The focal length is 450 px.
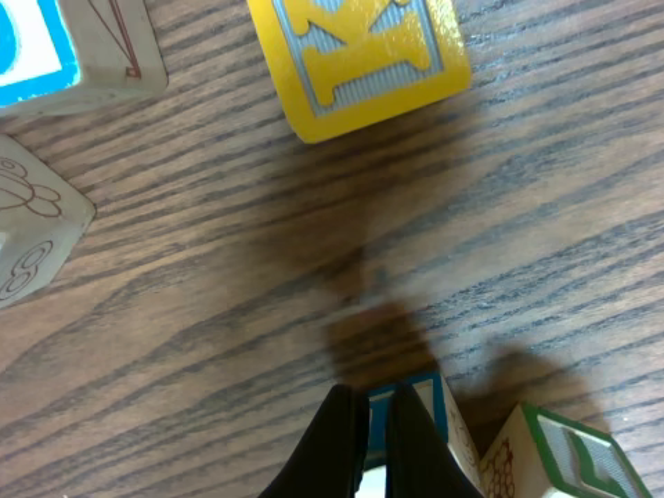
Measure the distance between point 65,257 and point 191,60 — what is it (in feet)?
0.211

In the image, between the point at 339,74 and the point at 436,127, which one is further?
the point at 436,127

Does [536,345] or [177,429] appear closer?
[536,345]

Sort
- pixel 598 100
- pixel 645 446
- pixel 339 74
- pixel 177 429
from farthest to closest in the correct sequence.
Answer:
pixel 177 429
pixel 645 446
pixel 598 100
pixel 339 74

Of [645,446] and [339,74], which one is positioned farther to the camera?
[645,446]

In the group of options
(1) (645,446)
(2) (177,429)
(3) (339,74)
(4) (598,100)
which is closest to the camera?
(3) (339,74)

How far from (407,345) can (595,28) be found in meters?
0.085

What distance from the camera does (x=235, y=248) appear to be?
11.8 cm

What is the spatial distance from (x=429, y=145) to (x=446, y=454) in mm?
67

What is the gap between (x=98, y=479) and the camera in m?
0.151

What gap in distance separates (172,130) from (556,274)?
0.329 ft

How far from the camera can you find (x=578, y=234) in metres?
0.103

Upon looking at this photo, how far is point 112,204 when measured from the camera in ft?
0.394

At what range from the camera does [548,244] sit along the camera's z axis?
105mm

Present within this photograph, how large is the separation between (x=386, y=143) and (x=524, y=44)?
0.036 m

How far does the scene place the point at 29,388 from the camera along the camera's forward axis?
0.473 ft

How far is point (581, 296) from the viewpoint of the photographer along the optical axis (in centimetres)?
10.7

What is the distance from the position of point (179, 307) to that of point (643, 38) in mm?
128

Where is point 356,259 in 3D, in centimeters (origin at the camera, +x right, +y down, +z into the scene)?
(0.6, 0.3, 11.4)

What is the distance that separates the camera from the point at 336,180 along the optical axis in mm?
108

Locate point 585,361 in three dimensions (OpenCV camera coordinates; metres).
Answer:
(0.066, 0.029, 0.112)

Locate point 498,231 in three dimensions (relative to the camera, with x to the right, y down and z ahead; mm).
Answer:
(40, -4, 106)

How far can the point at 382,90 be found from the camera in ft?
0.237
